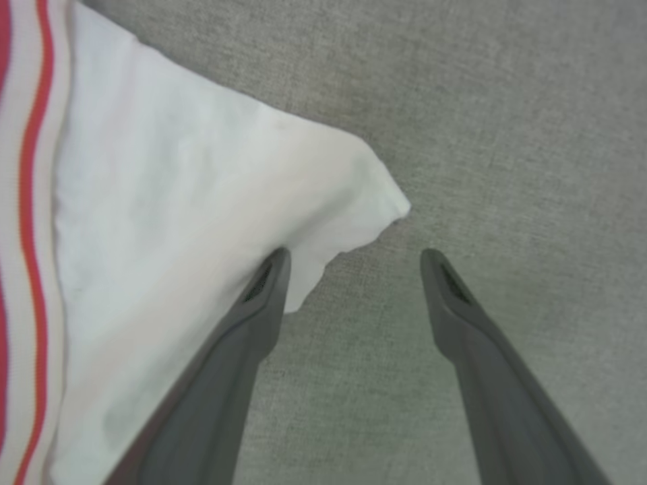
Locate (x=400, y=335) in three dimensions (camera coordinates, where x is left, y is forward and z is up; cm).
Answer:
(-3.0, 12.8, -3.6)

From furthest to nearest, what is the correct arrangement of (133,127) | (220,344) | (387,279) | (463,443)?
(463,443) > (387,279) > (133,127) > (220,344)

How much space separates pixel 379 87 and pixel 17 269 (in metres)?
0.125

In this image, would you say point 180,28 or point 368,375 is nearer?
point 180,28

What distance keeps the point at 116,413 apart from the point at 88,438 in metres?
0.016

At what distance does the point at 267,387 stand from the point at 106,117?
106mm

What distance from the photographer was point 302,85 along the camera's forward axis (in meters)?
0.103

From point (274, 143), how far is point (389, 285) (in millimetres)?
64

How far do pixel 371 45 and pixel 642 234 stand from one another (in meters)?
0.140

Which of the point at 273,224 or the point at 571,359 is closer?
the point at 273,224

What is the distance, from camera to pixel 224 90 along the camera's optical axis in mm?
99

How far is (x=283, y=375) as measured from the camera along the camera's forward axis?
0.420 feet

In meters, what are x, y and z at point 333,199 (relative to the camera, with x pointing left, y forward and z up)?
(-0.003, 0.105, 0.014)

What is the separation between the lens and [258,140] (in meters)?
0.100

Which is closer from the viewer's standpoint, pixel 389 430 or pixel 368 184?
pixel 368 184

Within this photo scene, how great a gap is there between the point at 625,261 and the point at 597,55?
0.086 metres

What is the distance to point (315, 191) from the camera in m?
0.103

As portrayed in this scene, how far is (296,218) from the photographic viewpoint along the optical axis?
4.18 inches

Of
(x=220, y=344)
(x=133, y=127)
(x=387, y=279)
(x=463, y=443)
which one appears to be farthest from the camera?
(x=463, y=443)

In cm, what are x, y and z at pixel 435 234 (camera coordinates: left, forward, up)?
(-4.1, 11.9, 0.3)

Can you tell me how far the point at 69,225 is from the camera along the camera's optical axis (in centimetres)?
10.2

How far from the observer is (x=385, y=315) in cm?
12.5

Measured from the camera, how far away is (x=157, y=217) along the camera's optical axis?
0.103 meters
